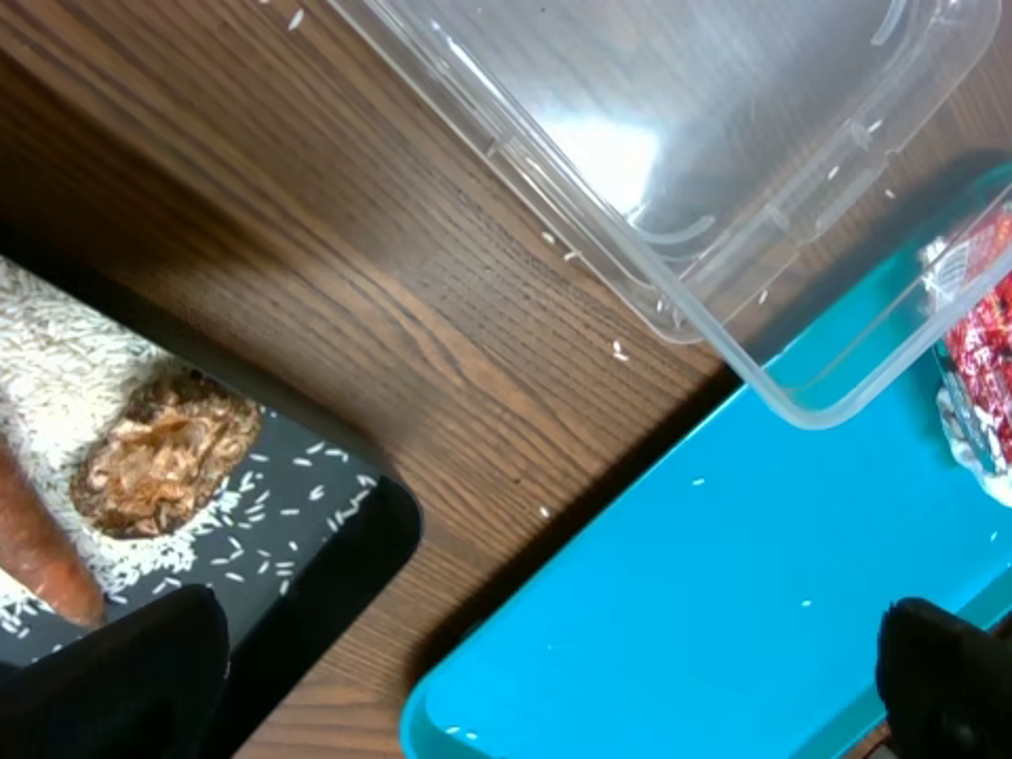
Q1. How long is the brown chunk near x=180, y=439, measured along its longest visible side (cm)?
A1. 6.3 cm

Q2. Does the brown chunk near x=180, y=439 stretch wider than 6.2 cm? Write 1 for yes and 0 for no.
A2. 0

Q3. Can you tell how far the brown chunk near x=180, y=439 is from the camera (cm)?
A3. 21.8 cm

